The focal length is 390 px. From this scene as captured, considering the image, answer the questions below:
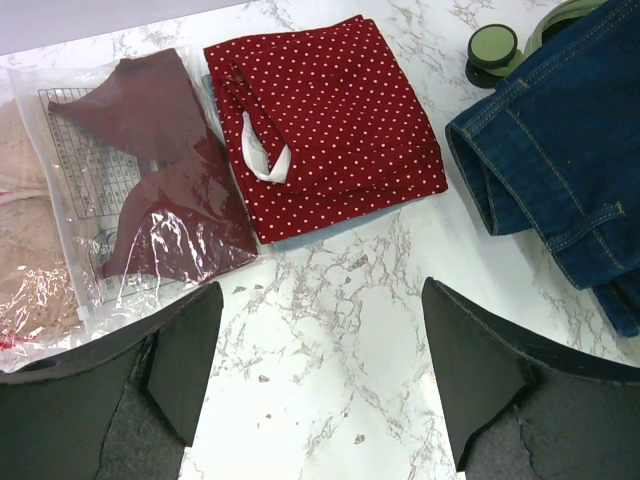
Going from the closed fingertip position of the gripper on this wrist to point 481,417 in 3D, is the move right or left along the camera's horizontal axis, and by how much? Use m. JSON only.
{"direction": "right", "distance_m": 0.039}

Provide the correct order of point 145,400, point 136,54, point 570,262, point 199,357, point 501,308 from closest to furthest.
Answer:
1. point 145,400
2. point 199,357
3. point 570,262
4. point 501,308
5. point 136,54

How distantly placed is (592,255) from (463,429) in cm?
30.4

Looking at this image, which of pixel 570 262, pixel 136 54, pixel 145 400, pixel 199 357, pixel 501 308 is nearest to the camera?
pixel 145 400

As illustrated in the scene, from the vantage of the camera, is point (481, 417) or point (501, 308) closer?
point (481, 417)

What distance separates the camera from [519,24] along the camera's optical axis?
1.746ft

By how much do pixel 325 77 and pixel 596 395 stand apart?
427 mm

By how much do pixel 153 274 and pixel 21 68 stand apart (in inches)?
13.51

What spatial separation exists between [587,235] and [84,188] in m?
0.484

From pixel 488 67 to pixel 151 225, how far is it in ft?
1.372

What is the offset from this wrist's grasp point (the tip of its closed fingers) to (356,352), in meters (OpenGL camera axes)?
(0.032, -0.090, -0.233)

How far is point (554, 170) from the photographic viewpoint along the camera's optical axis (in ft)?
1.135

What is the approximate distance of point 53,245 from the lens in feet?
1.215

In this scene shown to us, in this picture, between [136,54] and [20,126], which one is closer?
[20,126]

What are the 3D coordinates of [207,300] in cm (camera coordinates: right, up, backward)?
(-3.9, -2.0, -13.0)

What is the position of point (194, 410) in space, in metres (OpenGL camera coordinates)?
(-0.040, -0.052, -0.119)

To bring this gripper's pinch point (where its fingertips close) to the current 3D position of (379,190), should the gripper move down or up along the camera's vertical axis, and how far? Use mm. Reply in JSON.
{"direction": "up", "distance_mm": 71}

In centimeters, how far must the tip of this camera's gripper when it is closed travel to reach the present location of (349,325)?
25.2

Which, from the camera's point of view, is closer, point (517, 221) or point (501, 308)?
point (517, 221)

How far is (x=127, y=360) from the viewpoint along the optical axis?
0.259 ft

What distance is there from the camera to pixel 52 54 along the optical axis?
50.4cm

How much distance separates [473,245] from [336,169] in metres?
0.170

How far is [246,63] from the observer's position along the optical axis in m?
0.422

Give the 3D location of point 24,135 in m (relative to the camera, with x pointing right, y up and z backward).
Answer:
(-0.314, 0.111, -0.404)

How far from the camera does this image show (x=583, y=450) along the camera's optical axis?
0.198ft

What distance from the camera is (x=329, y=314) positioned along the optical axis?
39.4 centimetres

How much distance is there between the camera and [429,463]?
1.148 feet
